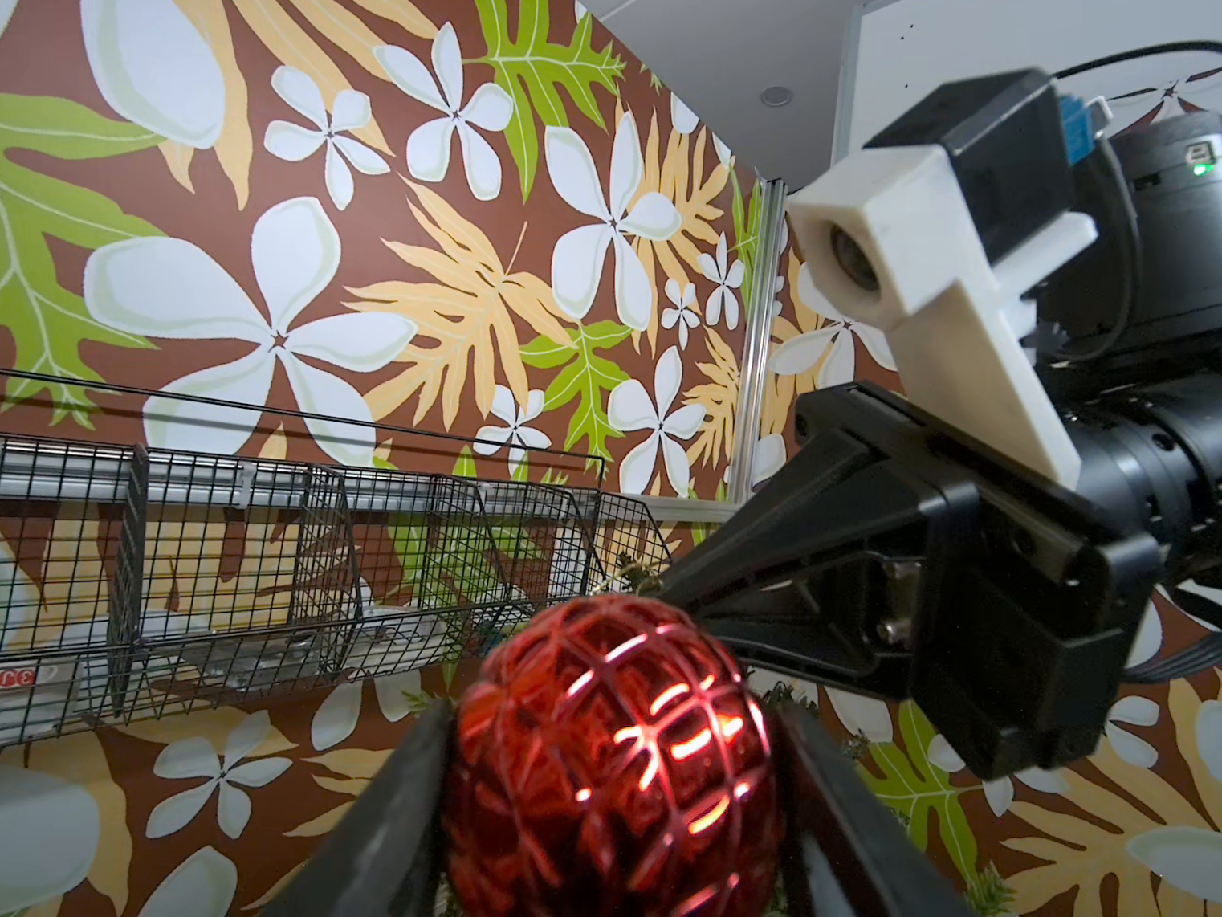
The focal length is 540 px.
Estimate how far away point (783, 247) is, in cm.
96.3
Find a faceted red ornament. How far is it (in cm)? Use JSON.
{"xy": [611, 804], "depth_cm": 6.6}
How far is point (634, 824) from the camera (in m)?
0.07
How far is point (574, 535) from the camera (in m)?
0.69
